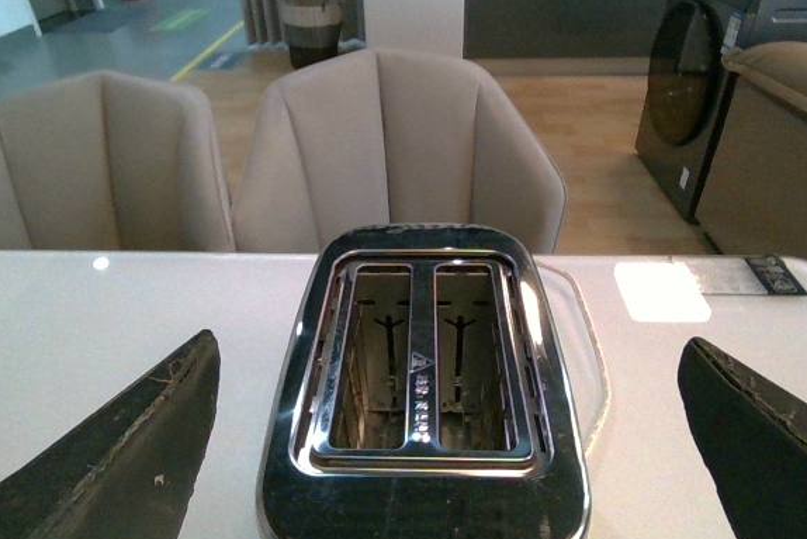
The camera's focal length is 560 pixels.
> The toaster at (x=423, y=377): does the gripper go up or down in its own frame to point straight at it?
down
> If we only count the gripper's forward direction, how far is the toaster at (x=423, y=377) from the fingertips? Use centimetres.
14.4 centimetres
